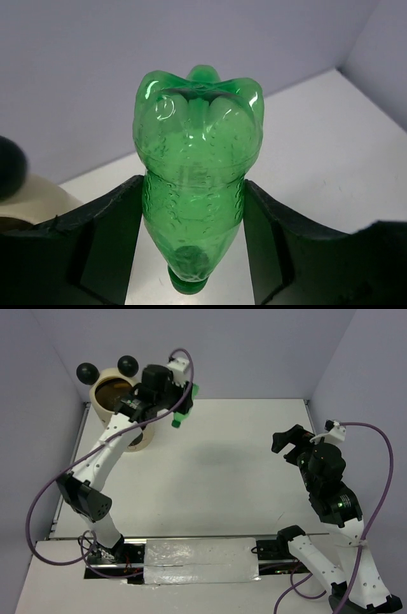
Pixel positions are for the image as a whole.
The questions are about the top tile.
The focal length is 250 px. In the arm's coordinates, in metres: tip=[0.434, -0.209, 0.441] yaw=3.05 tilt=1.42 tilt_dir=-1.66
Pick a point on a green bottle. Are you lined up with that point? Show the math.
Green bottle: pixel (198, 159)
Spot straight below the gripper: (193, 182)
Gap right in the picture ≈ 0.005 m
Gap up in the picture ≈ -0.010 m (as if seen from straight overhead; perspective puts the point's pixel above the landing spot)
Picture right, in the arm's axes = (cos(yaw), sin(yaw)) = (cos(3.05), sin(3.05)) = (-0.996, 0.091)
Picture up, in the arm's axes = (-sin(yaw), cos(yaw)) = (-0.091, -0.996)
Move = gap right · picture right + gap up · picture up = 0.005 · (-0.996, 0.091) + (-0.010) · (-0.091, -0.996) = (-0.004, 0.010) m
New position = tip + move = (0.434, -0.209) + (-0.004, 0.010) = (0.430, -0.199) m
Length of the move = √((-0.004)² + 0.010²) = 0.011 m
Lined up (within 0.02 m)? 0.011 < 0.02, so yes
